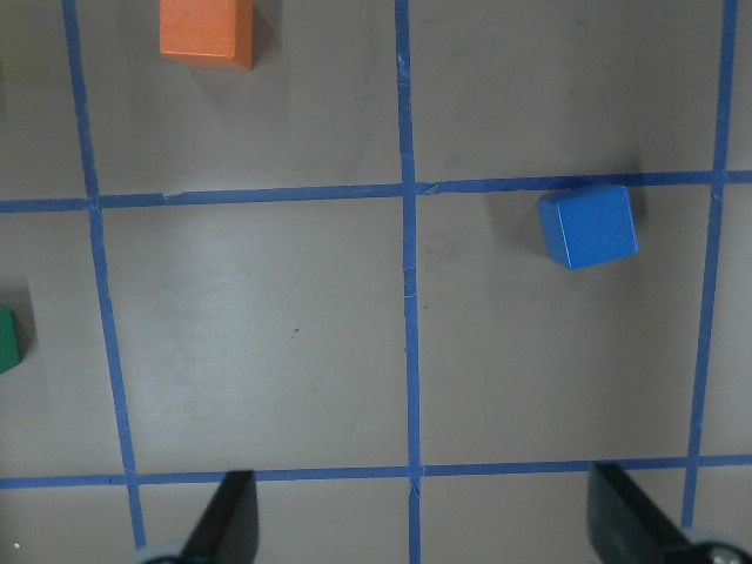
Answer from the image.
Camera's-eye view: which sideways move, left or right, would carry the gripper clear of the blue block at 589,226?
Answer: left
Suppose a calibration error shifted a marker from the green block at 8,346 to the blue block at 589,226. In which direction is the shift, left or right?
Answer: right
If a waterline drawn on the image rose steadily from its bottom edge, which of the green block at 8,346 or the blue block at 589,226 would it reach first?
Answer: the green block
